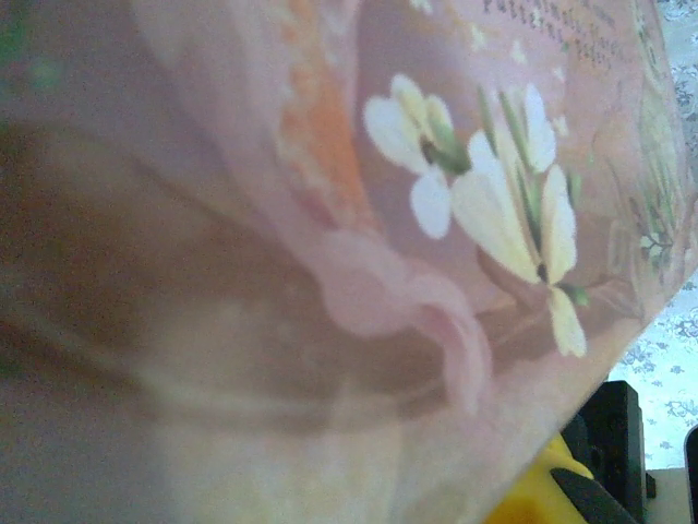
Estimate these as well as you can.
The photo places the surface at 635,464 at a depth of 0.141 m.
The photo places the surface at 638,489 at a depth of 0.137 m.
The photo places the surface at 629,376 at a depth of 0.605 m.
